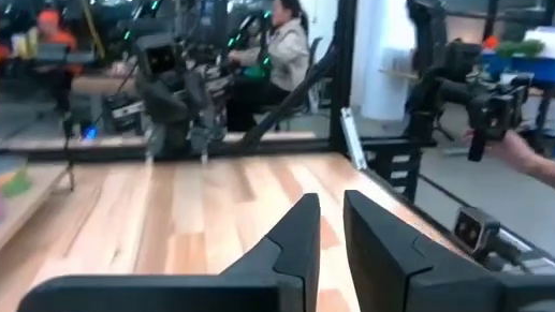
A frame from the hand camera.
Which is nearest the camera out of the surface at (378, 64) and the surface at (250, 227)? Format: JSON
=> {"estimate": "surface at (250, 227)"}
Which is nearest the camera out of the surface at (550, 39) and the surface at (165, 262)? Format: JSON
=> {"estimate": "surface at (165, 262)"}
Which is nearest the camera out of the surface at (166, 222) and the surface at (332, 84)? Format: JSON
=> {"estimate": "surface at (166, 222)"}
